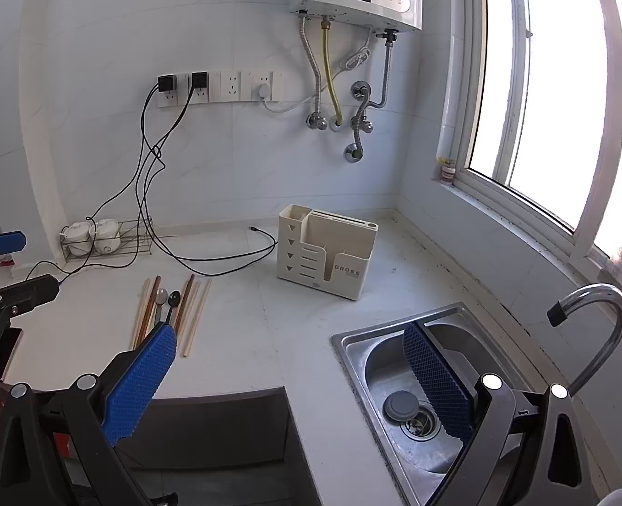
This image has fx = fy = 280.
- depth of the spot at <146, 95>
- 57.1 centimeters, roughly.
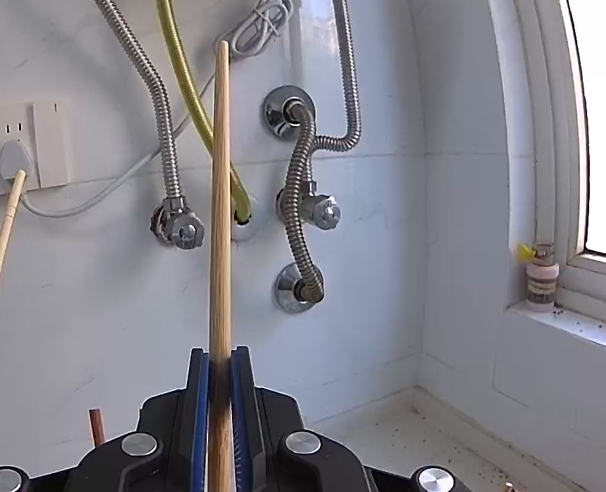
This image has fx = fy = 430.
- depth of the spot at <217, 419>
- 11.2 centimeters, roughly.
